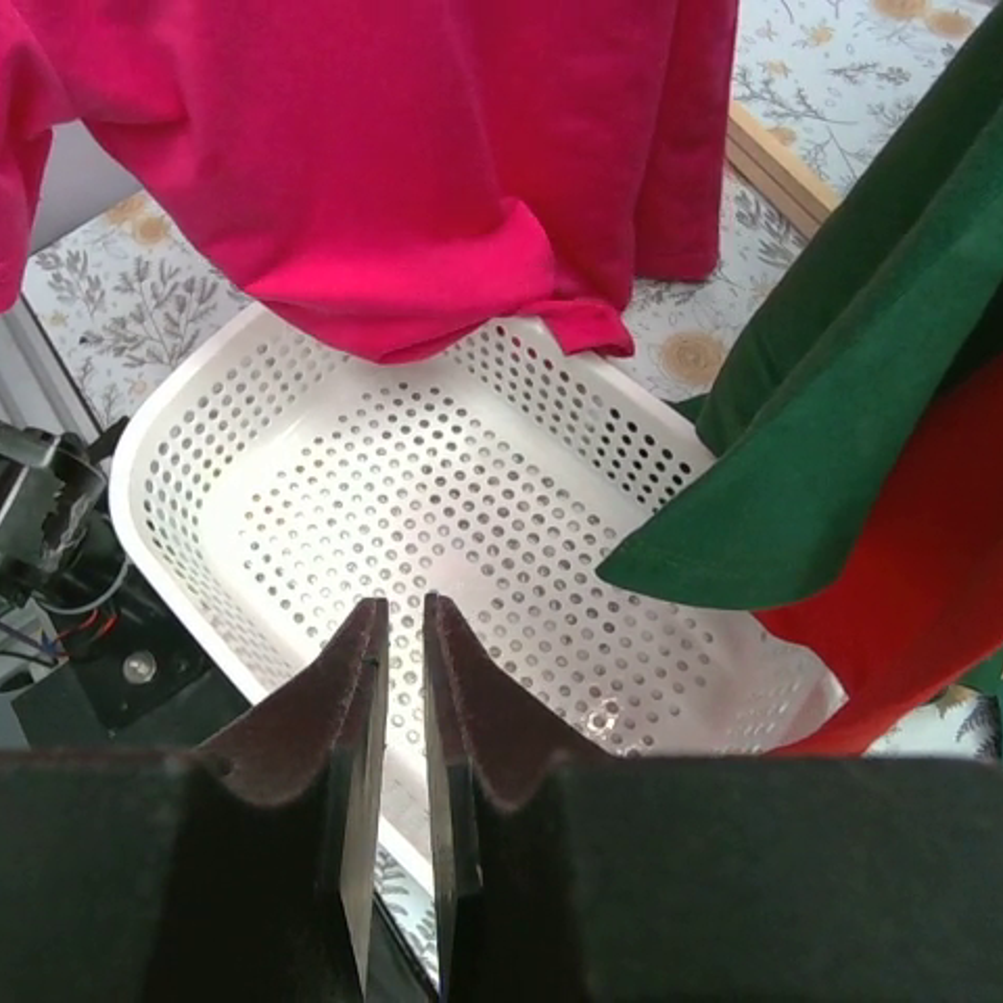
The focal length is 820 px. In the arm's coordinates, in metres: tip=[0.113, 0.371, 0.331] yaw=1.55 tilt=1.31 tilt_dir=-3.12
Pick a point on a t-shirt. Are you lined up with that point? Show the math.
T-shirt: at (404, 172)
Where the gripper would land if it went straight down: (496, 796)
Error right in the picture ≈ -0.019 m
Error up in the picture ≈ 0.227 m
Picture right, in the arm's axes = (cos(yaw), sin(yaw)) = (cos(1.55), sin(1.55)) = (0.021, 1.000)
Picture up, in the arm's axes = (-sin(yaw), cos(yaw)) = (-1.000, 0.021)
Move = error right * picture right + error up * picture up = -0.019 * (0.021, 1.000) + 0.227 * (-1.000, 0.021) = (-0.227, -0.014) m
Target = tip + move = (0.113, 0.371) + (-0.227, -0.014) = (-0.114, 0.357) m
Distance to move = sqrt((-0.227)^2 + (-0.014)^2) = 0.227 m
Lined up (within 0.02 m)? 0.227 >= 0.02, so no
